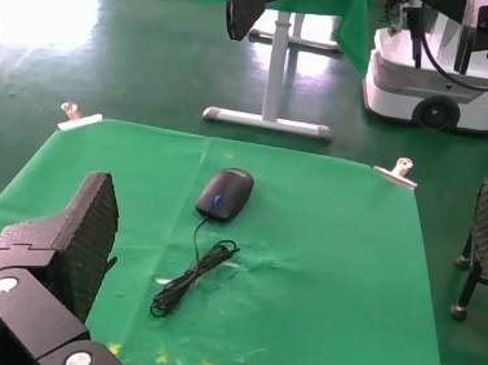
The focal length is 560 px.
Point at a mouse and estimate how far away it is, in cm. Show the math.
Pixel: (227, 188)
Opposite edges: (207, 185), (244, 203)
Span in the image = √((244 - 207)² + (203 - 185)²) = 41 px
Actual span ≈ 6.0 cm
Distance = focal length × actual span / span in the image = 560 × 6.0 / 41 = 82.0 cm
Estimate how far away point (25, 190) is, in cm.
81.1
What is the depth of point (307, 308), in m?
0.658
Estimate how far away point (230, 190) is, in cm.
80.1
